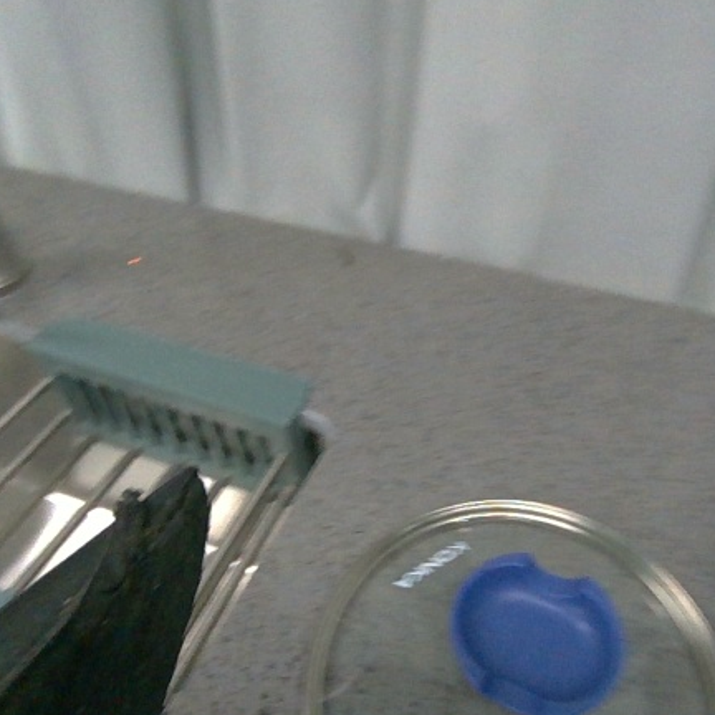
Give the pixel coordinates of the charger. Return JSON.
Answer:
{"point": null}
Point to the lid, then give the depth in centimetres. Return JSON.
Answer:
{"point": [520, 644], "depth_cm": 22.9}
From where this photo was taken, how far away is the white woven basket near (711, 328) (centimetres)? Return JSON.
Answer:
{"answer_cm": null}
In the approach direction, what's the distance between the fingertips and the green-edged drain rack near (171, 406) (centimetres)? Return JSON.
Answer:
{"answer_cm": 25.6}
